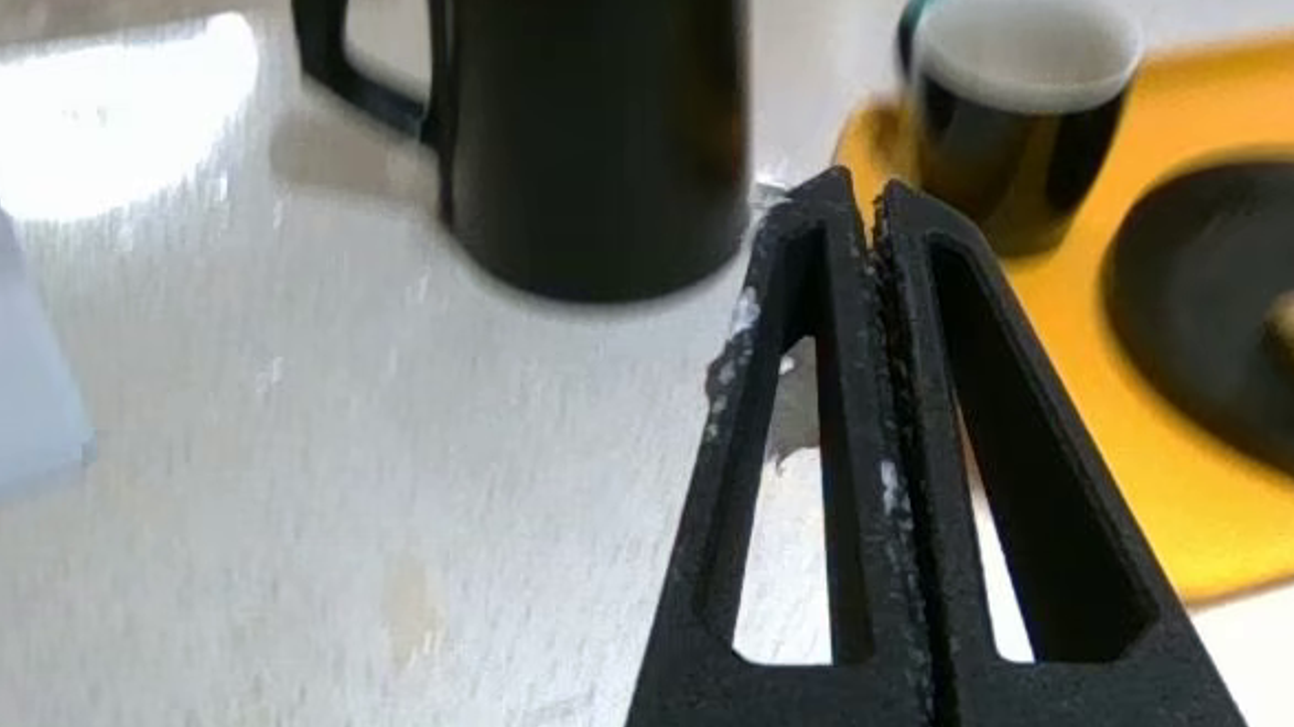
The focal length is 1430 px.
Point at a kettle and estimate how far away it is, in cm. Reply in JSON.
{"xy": [598, 36], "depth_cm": 51.7}
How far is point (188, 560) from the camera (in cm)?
50.0
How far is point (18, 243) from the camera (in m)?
0.613
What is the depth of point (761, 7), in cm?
78.6
